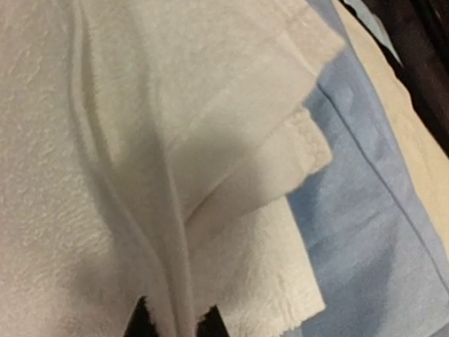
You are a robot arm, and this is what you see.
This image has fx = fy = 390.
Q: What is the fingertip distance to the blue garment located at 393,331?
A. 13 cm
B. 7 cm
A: B
